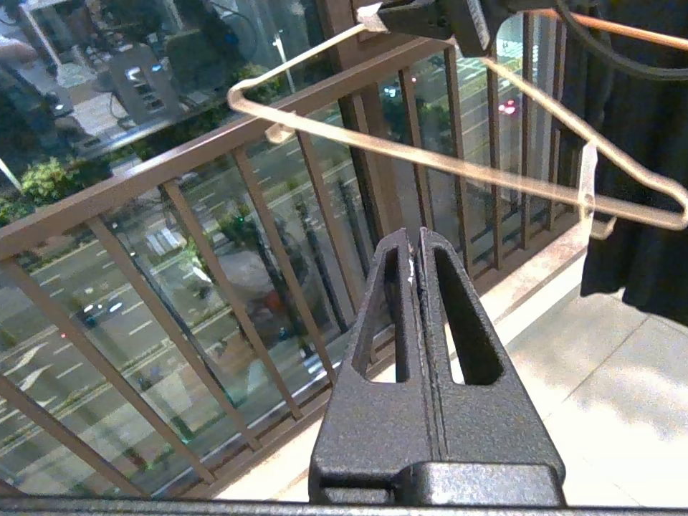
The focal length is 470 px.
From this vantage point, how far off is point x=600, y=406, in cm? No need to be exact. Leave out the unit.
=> 132
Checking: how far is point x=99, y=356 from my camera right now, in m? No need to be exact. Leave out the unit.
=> 0.90
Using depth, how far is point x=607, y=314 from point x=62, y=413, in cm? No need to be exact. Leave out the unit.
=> 156
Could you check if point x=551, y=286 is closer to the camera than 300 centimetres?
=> yes
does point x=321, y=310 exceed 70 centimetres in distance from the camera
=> yes
